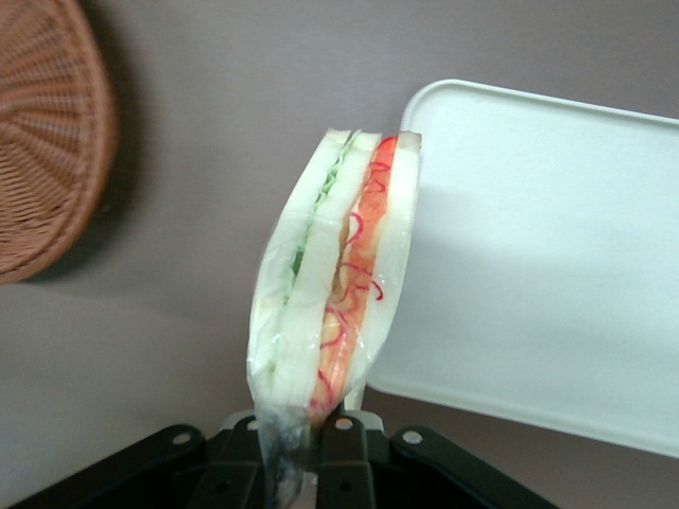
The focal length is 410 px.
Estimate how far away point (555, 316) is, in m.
0.343
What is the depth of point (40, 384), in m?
0.423
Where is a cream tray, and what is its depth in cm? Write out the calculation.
Location: (552, 275)
Edges: (523, 422), (564, 100)
Size in the image = sqrt((564 - 523)**2 + (422 - 100)**2) = 325 px
True size ~ 27.2 cm
Distance from the camera = focal length * true size / size in the image = 410 * 27.2 / 325 = 34.3 cm
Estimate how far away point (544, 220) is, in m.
0.326
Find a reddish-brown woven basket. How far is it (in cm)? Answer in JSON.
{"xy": [47, 138], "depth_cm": 34.4}
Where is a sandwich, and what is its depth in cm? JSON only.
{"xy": [332, 292], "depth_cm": 14.3}
